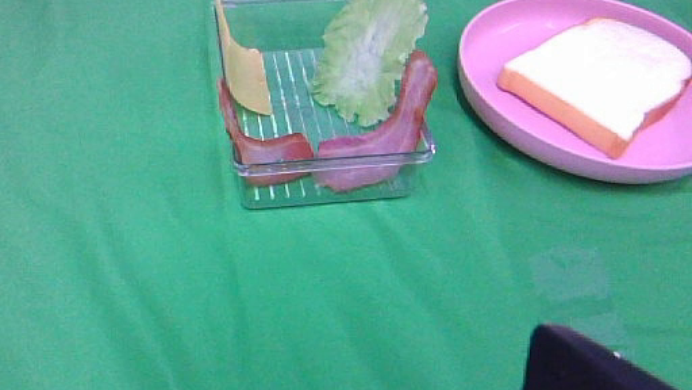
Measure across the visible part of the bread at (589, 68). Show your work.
Actual size ≈ 10.3 cm
Opposite edges: (546, 41), (663, 115)
Size in pixels = √((663 − 546)² + (115 − 41)²) = 138 px
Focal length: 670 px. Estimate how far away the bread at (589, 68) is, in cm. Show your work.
Depth = focal length × actual size ÷ size in pixels = 670 × 10.3 ÷ 138 = 50.0 cm
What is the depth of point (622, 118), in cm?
49.0
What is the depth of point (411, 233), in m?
0.454
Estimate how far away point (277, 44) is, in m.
0.577
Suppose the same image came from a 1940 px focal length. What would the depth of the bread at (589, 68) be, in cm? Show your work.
Depth = focal length × actual size ÷ size in pixels = 1940 × 10.3 ÷ 138 = 144.8 cm
